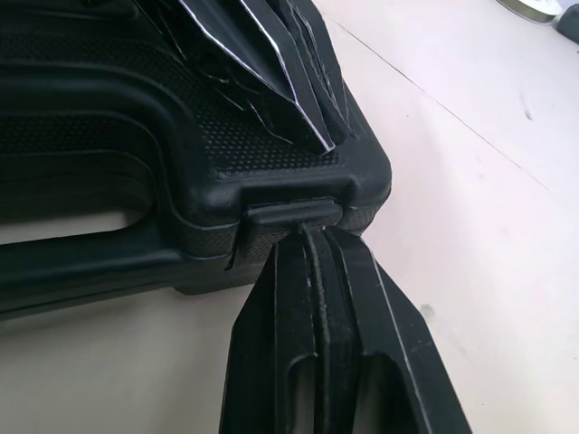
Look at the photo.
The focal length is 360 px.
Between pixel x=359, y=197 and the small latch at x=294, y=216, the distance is 1 inch.
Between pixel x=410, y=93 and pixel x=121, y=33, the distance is 8 inches.
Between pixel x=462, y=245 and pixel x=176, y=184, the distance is 6 inches.
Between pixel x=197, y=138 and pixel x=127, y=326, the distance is 2 inches.
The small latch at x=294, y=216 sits 4 inches from the camera.
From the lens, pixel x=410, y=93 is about 10 inches away.
